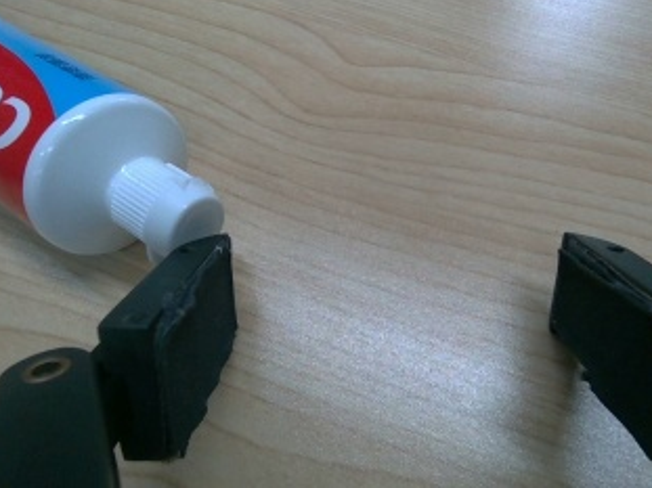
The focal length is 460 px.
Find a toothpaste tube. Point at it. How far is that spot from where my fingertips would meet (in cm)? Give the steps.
Where the fingertips would meet: pixel (389, 262), depth ≈ 11.2 cm
Toothpaste tube: pixel (68, 145), depth ≈ 8.7 cm
Forward = object depth − fingertip depth = 8.7 − 11.2 = -2.5 cm
Right of the fingertips ≈ -6.4 cm
Down from the fingertips ≈ -2.4 cm
Total distance = √(forward² + right² + down²) = √((-2.5)² + (-6.4)² + (-2.4)²) = 7.3 cm
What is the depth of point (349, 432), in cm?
9.7
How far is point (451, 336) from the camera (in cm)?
10.6
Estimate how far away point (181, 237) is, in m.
0.095
